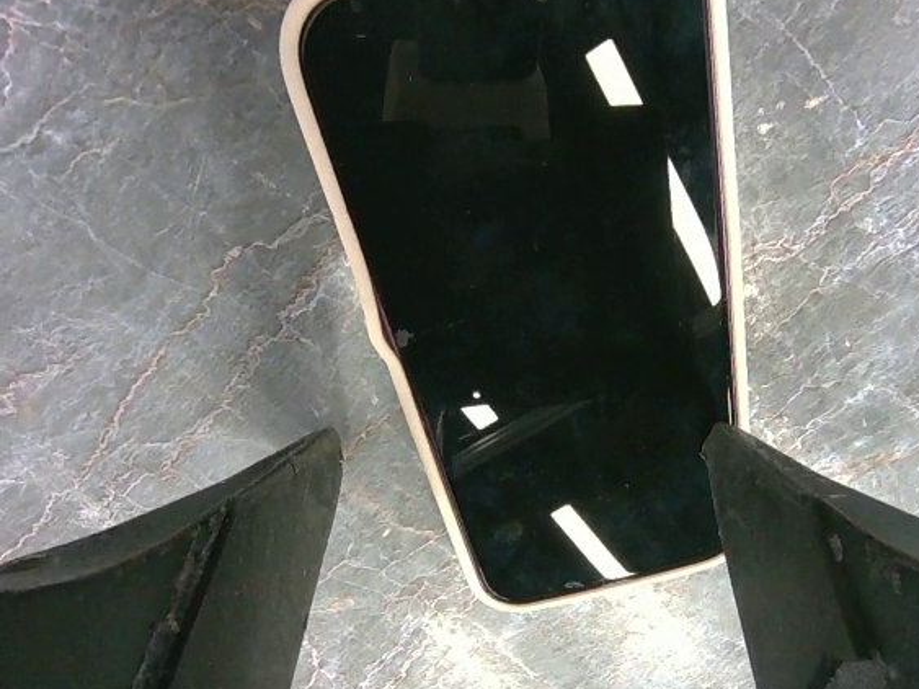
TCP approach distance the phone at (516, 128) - 1.0 inches
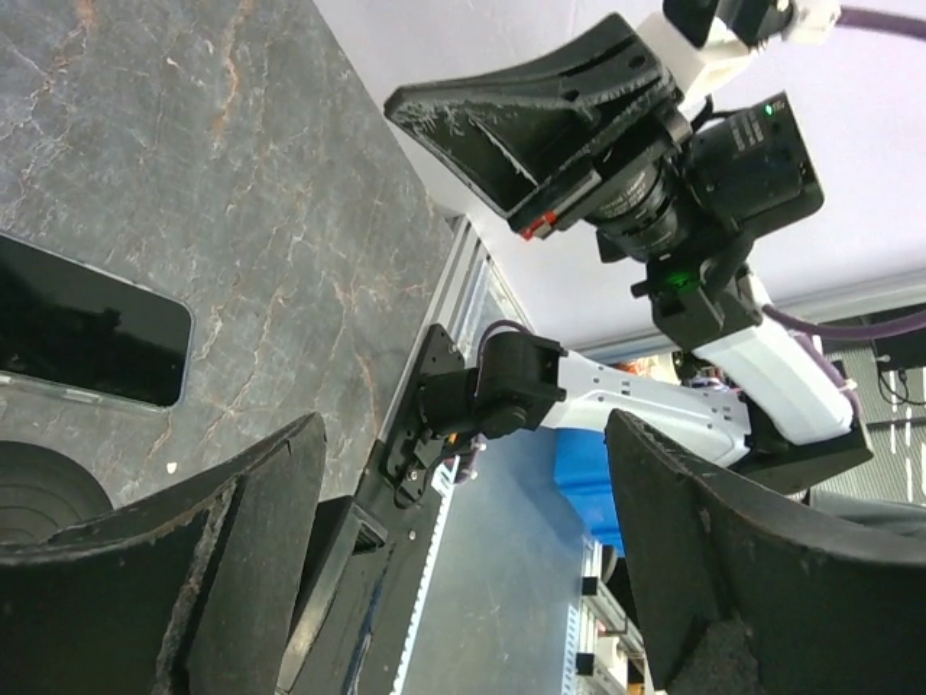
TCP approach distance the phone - 4.9 inches
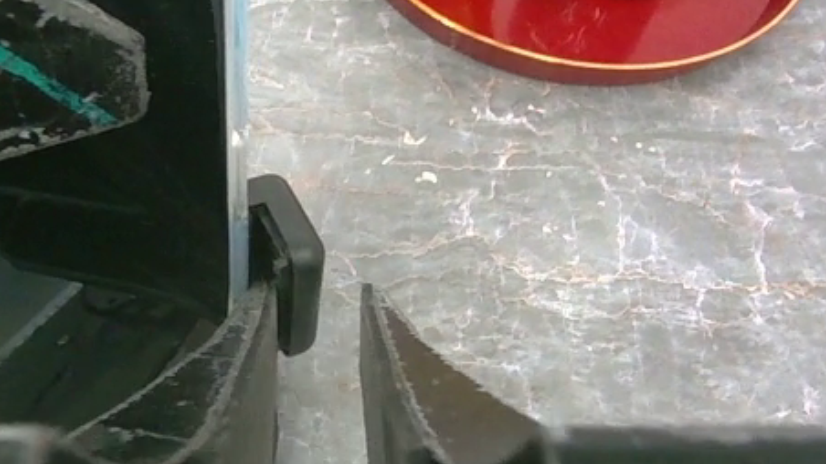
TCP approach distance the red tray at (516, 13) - 10.9 inches
